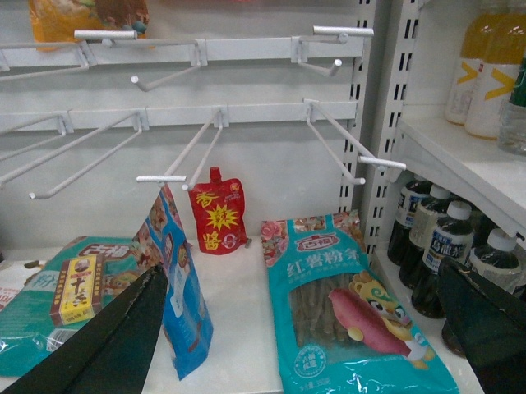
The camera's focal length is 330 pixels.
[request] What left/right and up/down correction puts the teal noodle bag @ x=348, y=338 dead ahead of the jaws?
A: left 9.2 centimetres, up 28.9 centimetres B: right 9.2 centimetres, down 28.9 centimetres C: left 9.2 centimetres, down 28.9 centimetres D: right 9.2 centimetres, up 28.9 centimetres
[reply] B
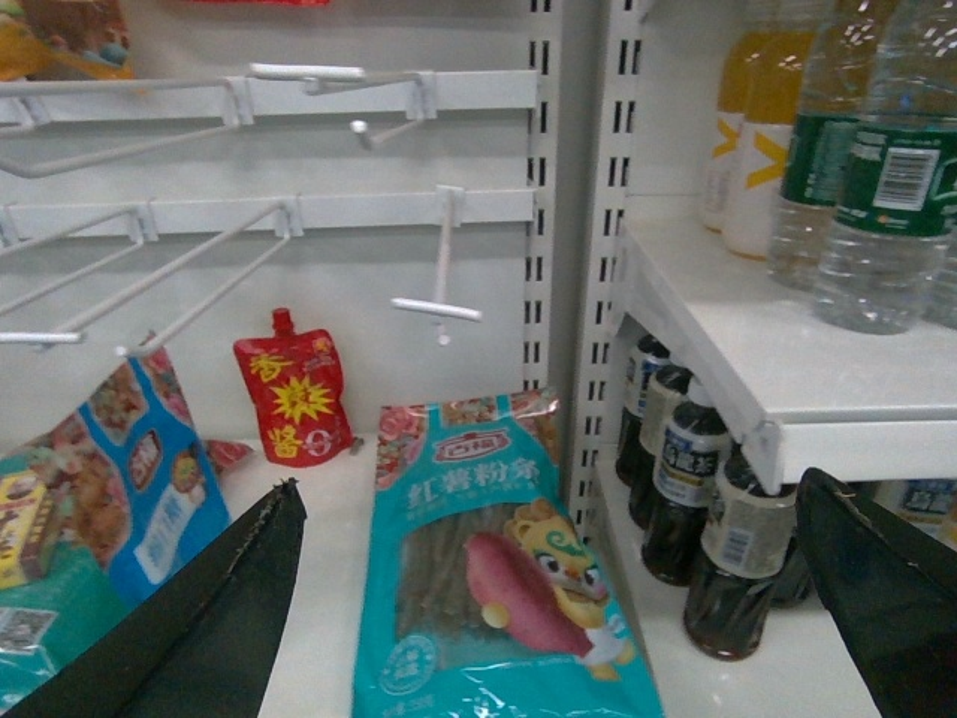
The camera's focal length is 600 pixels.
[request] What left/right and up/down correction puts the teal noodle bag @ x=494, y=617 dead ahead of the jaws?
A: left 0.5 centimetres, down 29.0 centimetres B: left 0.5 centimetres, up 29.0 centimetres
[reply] A
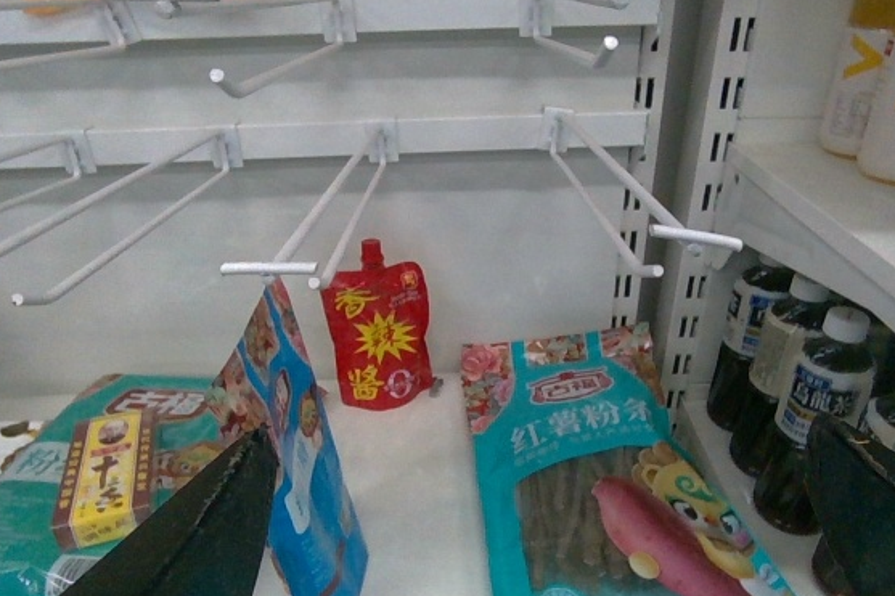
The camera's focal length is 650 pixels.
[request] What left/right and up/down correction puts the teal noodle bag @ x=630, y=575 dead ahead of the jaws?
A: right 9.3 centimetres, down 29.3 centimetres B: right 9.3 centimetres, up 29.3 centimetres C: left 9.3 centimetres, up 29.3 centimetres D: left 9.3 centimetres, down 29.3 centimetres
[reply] A
